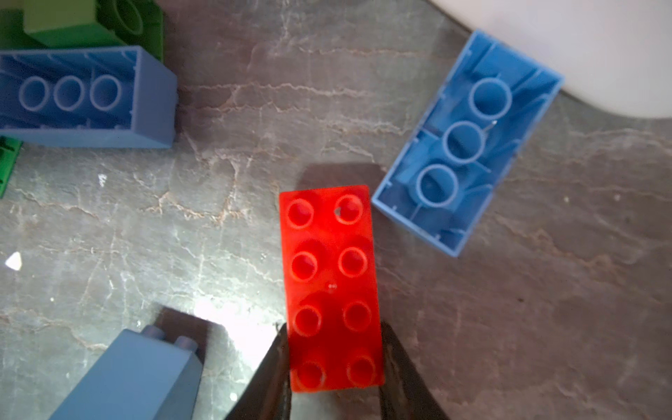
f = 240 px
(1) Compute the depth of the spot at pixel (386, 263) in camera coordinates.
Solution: about 3.9 in
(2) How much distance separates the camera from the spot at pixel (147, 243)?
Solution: about 4.3 in
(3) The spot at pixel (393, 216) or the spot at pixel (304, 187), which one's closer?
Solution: the spot at pixel (393, 216)
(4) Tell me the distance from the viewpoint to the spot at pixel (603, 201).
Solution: about 3.7 in
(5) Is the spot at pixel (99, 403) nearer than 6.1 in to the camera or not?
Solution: yep
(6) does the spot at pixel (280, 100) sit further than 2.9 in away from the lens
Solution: yep
